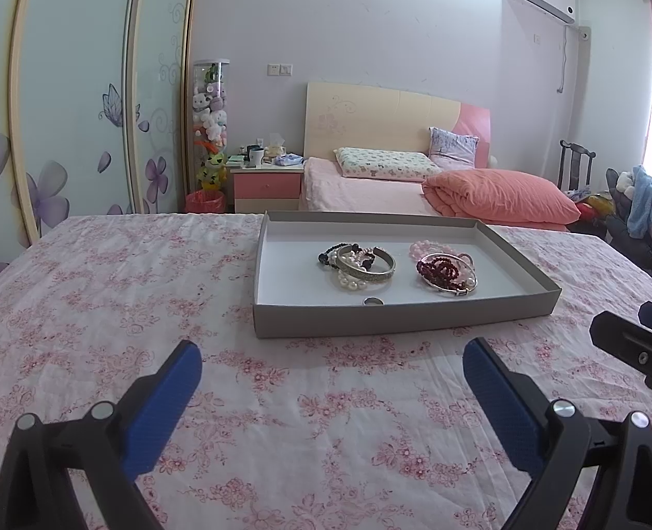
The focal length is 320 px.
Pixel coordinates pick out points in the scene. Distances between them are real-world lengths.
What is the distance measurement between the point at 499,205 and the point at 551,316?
1024 mm

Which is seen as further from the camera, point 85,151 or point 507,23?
point 507,23

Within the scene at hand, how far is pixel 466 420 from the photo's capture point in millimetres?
188

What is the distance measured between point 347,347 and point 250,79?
2183 millimetres

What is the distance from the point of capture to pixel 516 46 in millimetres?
1859

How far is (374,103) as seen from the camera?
2006 mm

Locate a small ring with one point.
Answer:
(372, 301)

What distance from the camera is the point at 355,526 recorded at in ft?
0.414

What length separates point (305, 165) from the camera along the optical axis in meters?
2.005

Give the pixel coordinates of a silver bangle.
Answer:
(366,266)

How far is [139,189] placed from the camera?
4.453 ft

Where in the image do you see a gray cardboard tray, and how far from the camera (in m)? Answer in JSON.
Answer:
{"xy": [402, 319], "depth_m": 0.259}

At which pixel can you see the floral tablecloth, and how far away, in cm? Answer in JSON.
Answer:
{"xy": [128, 311], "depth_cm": 26.0}

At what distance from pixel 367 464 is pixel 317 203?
1.369 metres

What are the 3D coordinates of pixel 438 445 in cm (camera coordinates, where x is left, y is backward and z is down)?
(-7.2, -17.3, 11.7)

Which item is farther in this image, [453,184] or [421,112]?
[421,112]

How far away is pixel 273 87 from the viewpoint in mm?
1934

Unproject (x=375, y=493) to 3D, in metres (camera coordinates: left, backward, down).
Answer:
(-0.027, -0.145, 0.130)

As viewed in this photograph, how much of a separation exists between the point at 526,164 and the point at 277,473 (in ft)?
10.247

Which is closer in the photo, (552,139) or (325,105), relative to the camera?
(325,105)

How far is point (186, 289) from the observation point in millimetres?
302
